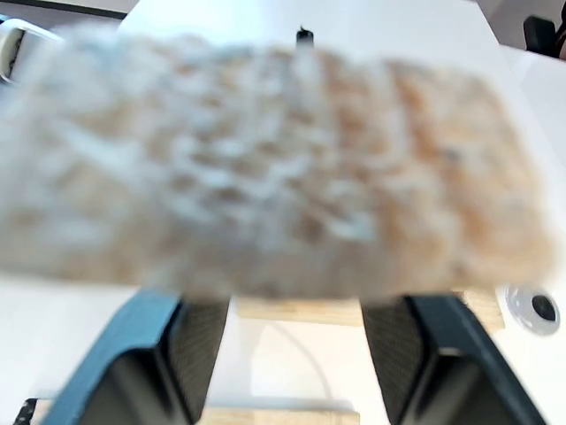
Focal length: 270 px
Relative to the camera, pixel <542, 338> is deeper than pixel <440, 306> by 18.6 centimetres.
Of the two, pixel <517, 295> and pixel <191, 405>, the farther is pixel <517, 295>.
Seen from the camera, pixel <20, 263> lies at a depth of 7.7 centimetres.
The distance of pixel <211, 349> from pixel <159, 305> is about 2.6 centimetres.
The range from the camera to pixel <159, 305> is 6.0 centimetres.
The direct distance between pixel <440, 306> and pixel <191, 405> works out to 6.5 centimetres.
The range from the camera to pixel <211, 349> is 7.8 centimetres.
